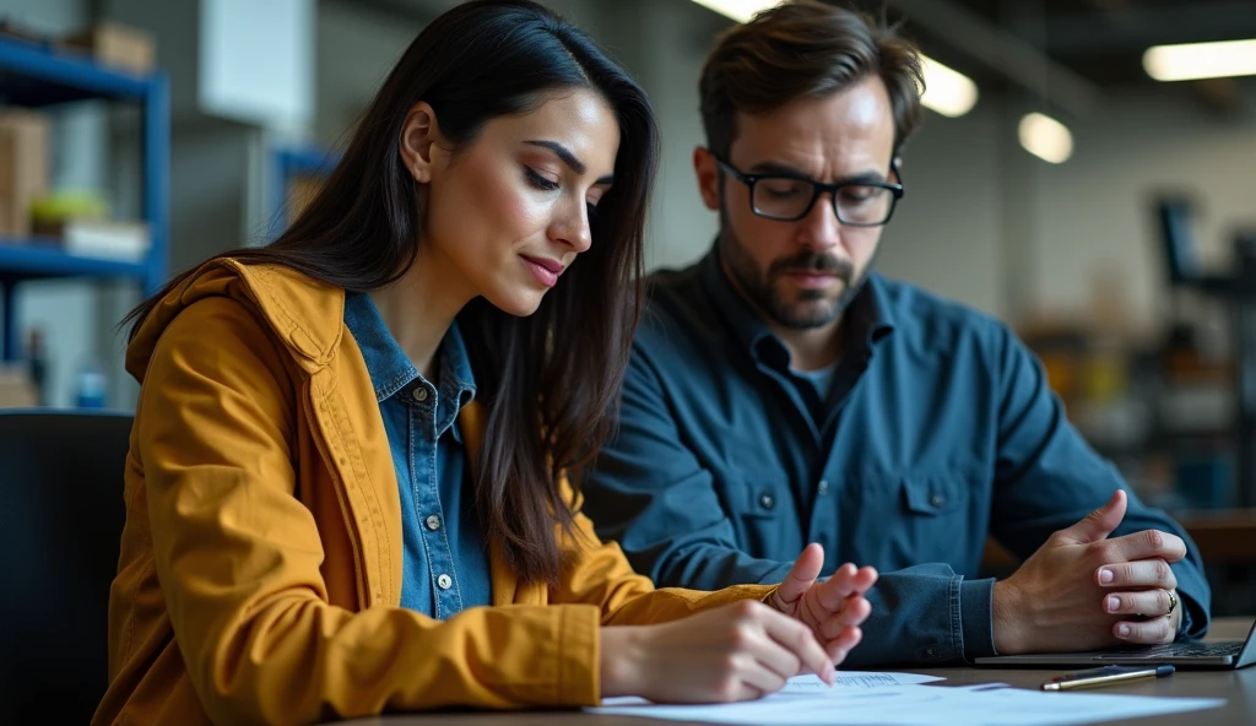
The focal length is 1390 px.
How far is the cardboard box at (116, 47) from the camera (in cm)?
400.8
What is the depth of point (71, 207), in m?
3.770
